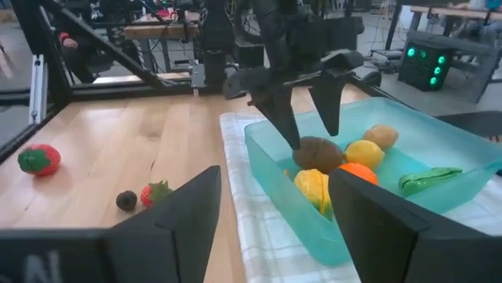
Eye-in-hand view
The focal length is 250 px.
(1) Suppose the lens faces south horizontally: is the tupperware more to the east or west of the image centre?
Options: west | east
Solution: west
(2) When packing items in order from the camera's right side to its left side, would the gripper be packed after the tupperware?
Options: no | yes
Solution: yes
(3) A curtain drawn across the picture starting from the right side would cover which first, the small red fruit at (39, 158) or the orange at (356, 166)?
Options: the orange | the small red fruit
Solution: the orange
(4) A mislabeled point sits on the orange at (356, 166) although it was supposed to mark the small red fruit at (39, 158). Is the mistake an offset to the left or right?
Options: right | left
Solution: right
